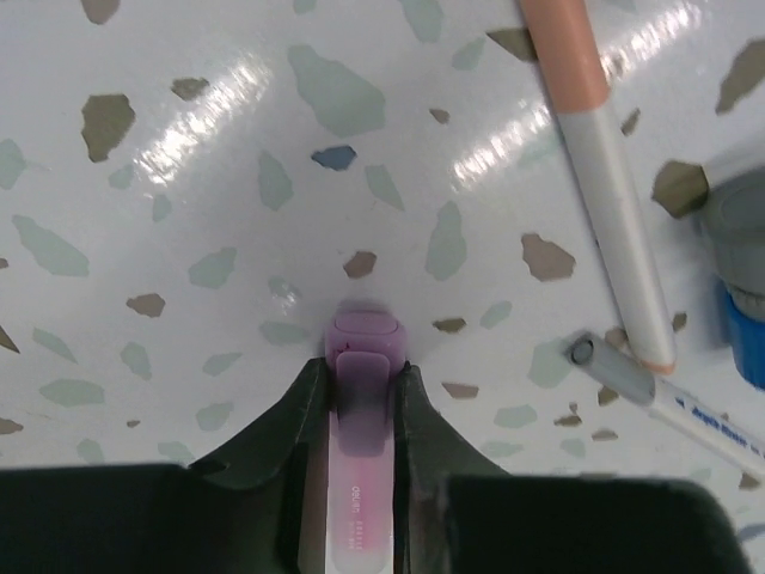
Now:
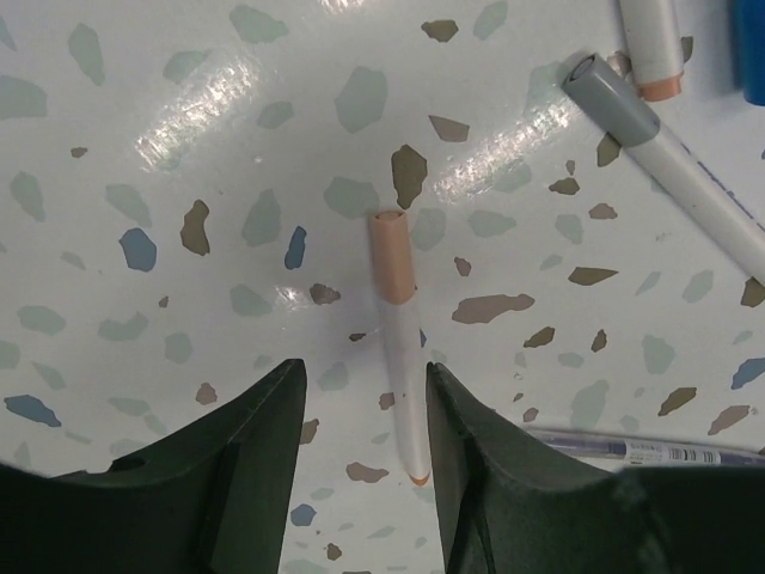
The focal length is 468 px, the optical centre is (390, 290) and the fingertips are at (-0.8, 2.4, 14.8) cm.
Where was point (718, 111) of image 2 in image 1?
[710, 360]
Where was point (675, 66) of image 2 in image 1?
[668, 354]
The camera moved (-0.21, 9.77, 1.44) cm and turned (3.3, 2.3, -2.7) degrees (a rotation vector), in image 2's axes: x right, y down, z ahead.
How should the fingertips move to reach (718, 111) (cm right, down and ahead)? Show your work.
Match in image 1: (710, 360)
Lens distortion: small
Corrected for the turn = (710, 360) rotated by (-3.3, -2.3, 2.7) degrees = (682, 400)
Shift in y = 400 - 111 = 289 px
Pixels from centre = 400 - 290 = 110 px
Depth = (focal length · move down - pixels from centre · move ahead) / shift = (468 · 9.77 - 110 · 1.44) / 289 = (4572.36 - 158.4) / 289 = 4413.96 / 289 = 15.3 cm
Right of the camera ≈ 10.9 cm
Down from the camera ≈ -5.9 cm
From the fingertips = (right, down, depth) - fingertips = (10.9, -5.9, 15.3) - (-0.8, 2.4, 14.8) = (11.7, -8.3, 0.5) cm
Between the fingers? no
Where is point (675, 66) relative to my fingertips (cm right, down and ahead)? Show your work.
Match in image 1: (668, 354)
Lens distortion: small
Corrected for the turn = (668, 354) rotated by (-3.3, -2.3, 2.7) degrees = (642, 392)
Shift in y = 392 - 66 = 326 px
Pixels from centre = 392 - 290 = 102 px
Depth = (focal length · move down - pixels from centre · move ahead) / shift = (468 · 9.77 - 102 · 1.44) / 326 = (4572.36 - 146.88) / 326 = 4425.48 / 326 = 13.6 cm
Right of the camera = (x - centre x) · depth / focal length = (675 - 390) · 13.6 / 468 = 8.3 cm
Down from the camera = (y - centre y) · depth / focal length = (66 - 290) · 13.6 / 468 = -6.5 cm
From the fingertips = (right, down, depth) - fingertips = (8.3, -6.5, 13.6) - (-0.8, 2.4, 14.8) = (9.1, -8.9, -1.2) cm
Between the fingers? no
